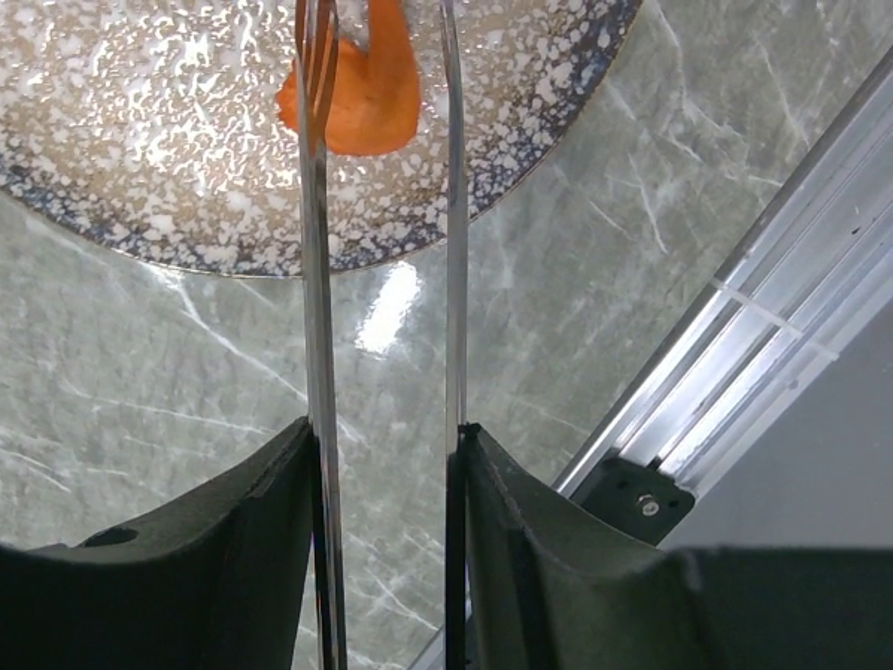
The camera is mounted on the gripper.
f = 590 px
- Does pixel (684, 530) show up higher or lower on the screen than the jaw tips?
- Pixel (684, 530) is lower in the image.
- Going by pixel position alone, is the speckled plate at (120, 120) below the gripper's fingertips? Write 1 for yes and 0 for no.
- 0.
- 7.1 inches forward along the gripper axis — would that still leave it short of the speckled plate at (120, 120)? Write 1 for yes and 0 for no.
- 0
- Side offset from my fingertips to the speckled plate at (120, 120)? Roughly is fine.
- It's 11 centimetres to the left.
